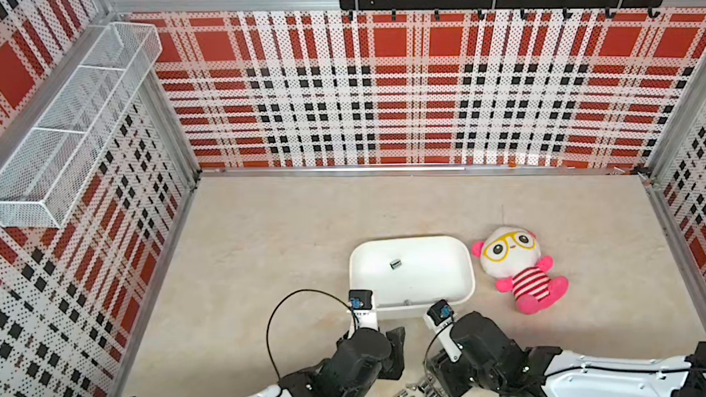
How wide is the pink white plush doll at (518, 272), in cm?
11.5
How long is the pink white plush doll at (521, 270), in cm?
19.2
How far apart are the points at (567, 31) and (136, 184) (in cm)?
95.8
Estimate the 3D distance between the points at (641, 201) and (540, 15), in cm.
53.3
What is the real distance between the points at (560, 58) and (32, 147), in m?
0.964
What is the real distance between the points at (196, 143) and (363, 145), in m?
0.417
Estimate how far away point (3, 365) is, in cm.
68.8
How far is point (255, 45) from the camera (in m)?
1.012
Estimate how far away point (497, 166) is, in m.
1.286
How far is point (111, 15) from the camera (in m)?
0.905
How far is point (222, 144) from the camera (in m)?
1.236
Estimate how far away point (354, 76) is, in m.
1.080
